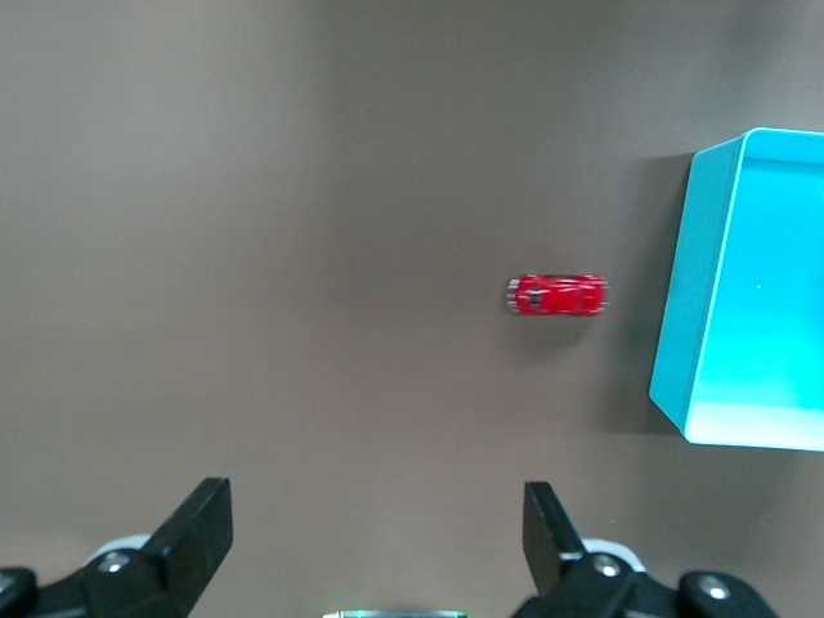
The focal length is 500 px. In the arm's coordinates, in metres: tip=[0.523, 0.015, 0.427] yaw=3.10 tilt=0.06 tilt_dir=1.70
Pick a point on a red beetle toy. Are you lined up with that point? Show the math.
Red beetle toy: pixel (533, 295)
Going straight down, the gripper lands at: (398, 298)
Offset right in the picture ≈ 0.155 m
Offset up in the picture ≈ 0.004 m
Picture right, in the arm's axes = (cos(yaw), sin(yaw)) = (cos(3.10), sin(3.10)) = (-0.999, 0.042)
Picture up, in the arm's axes = (-sin(yaw), cos(yaw)) = (-0.042, -0.999)
Move = offset right × picture right + offset up × picture up = 0.155 × (-0.999, 0.042) + 0.004 × (-0.042, -0.999) = (-0.155, 0.003) m
Target = tip + move = (0.523, 0.015) + (-0.155, 0.003) = (0.368, 0.018) m
Distance to move = √((-0.155)² + 0.003²) = 0.155 m
Lined up (within 0.02 m)? 0.155 ≥ 0.02, so no
